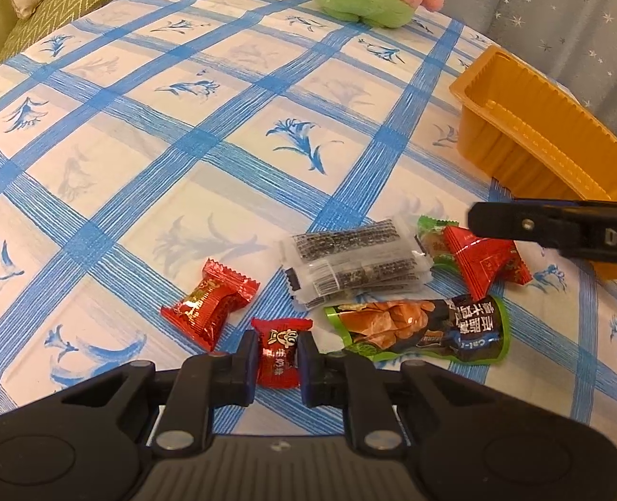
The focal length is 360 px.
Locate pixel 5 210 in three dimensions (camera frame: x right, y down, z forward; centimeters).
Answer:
(-21.6, -2.9, 18.6)

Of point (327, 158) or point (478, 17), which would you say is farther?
point (478, 17)

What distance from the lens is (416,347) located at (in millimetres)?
181

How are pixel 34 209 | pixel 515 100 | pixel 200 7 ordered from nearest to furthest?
pixel 34 209, pixel 515 100, pixel 200 7

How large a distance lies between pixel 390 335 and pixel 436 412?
0.358ft

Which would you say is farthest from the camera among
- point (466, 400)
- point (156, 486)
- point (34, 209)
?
point (34, 209)

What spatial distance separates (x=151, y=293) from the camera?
7.20 inches

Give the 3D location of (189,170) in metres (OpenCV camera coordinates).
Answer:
(-0.083, -0.056, 0.235)

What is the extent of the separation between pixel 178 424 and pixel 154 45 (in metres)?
0.40

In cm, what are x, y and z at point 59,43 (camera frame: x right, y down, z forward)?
(-31.0, -26.8, 31.3)

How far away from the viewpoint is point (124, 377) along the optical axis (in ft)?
0.26

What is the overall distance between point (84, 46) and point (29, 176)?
227 millimetres

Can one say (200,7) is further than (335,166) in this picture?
Yes

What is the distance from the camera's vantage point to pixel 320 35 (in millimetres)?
387

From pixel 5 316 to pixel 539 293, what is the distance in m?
0.37

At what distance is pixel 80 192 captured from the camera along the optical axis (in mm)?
208

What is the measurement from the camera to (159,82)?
0.29m

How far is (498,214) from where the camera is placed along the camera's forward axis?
0.552 feet

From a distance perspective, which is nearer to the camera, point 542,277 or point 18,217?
point 18,217

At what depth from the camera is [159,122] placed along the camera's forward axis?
0.26 metres

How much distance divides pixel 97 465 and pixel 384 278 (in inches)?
6.72

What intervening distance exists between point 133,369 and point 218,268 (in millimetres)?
111

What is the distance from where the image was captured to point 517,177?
0.27 metres
